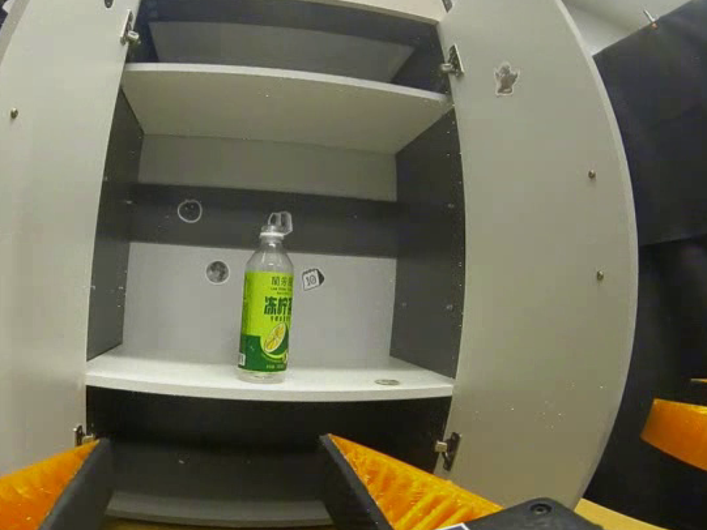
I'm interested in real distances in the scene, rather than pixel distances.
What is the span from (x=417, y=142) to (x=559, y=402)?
0.526 m

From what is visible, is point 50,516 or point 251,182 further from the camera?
point 251,182

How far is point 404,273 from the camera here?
2.437 feet

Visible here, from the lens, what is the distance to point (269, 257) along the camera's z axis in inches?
19.23

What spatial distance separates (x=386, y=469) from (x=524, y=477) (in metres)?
0.317

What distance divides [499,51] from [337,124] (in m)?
0.314

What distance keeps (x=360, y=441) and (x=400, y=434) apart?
0.441ft

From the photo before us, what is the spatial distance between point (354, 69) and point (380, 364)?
1.976 ft

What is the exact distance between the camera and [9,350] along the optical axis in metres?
0.192

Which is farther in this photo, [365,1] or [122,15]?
[365,1]

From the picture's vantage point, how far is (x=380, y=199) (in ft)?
2.557

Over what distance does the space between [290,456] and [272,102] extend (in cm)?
65.1

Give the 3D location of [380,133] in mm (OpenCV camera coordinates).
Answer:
(58, -253, 694)

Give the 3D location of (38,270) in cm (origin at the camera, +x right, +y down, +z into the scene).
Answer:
(-22.6, 0.6, 24.1)

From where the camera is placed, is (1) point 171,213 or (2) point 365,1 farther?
(1) point 171,213

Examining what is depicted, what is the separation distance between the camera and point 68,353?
1.009ft

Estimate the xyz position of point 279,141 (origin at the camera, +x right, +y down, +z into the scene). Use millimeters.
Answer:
(-125, -254, 717)

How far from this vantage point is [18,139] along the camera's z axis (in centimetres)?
19.1

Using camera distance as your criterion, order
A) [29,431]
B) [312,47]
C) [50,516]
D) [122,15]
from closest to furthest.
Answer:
[50,516]
[29,431]
[122,15]
[312,47]

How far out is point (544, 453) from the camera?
0.333 meters

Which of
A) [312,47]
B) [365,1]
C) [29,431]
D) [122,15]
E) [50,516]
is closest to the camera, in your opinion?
[50,516]

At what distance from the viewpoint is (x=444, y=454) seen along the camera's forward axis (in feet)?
1.593

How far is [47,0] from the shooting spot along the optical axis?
0.603 ft
